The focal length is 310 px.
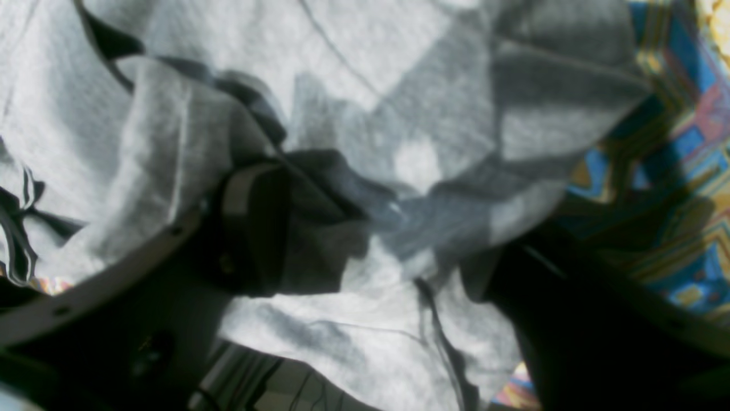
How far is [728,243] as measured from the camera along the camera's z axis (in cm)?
7.3
